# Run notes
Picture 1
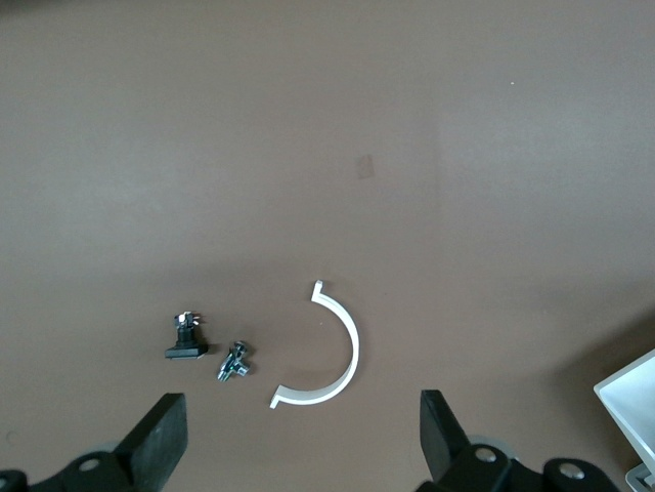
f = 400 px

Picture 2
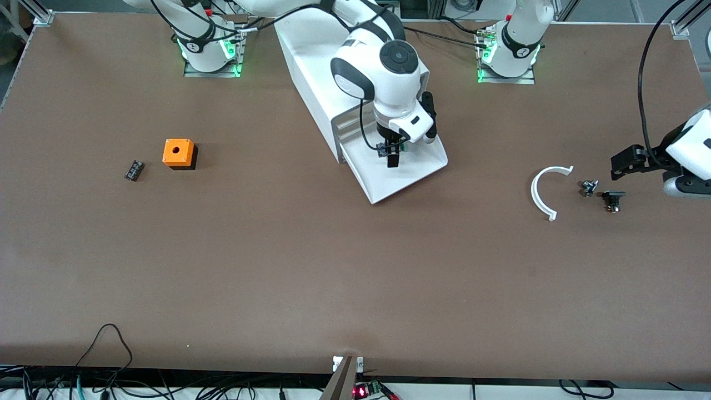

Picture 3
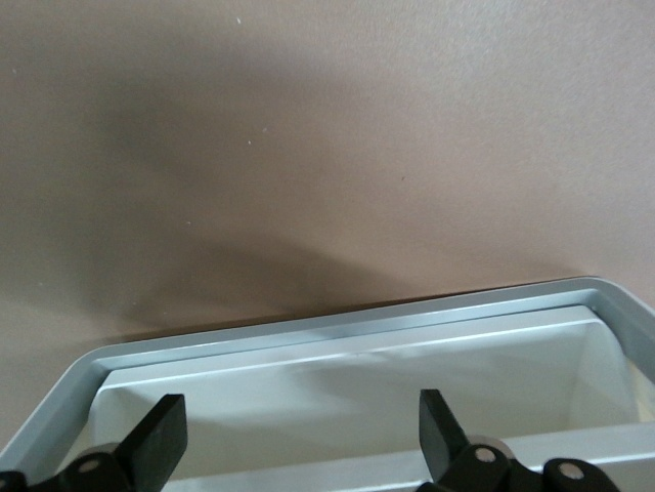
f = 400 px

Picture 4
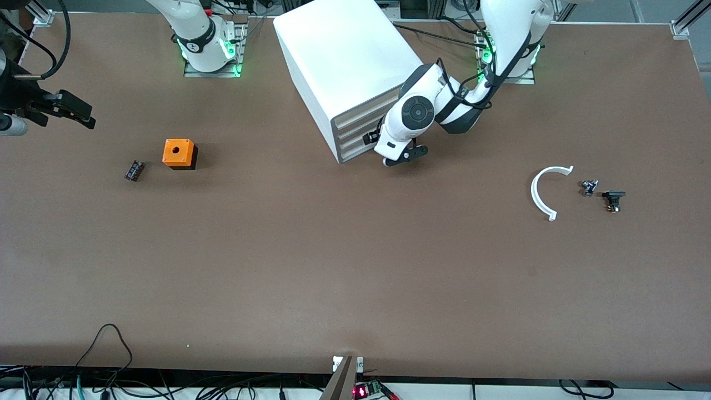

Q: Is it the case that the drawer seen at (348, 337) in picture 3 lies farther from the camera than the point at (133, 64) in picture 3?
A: yep
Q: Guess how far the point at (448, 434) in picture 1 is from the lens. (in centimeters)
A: 11.6
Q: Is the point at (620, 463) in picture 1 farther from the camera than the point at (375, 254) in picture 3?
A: yep
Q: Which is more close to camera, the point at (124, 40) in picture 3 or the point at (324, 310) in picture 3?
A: point at (124, 40) in picture 3
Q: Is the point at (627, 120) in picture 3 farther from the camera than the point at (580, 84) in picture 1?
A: nope
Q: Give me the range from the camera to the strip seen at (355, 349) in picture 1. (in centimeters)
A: 55.7
